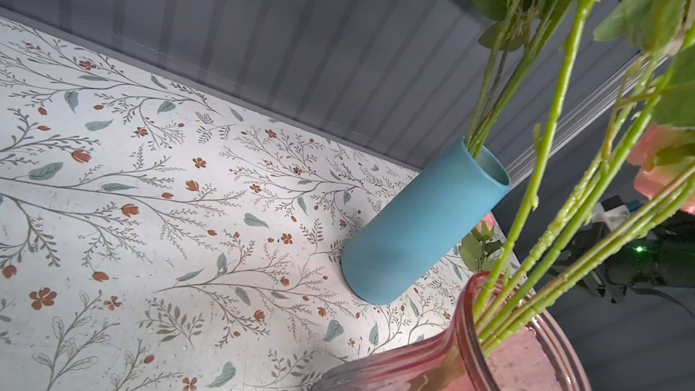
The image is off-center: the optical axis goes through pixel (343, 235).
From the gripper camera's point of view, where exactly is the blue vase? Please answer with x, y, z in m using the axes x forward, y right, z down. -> [0.309, 0.112, -0.047]
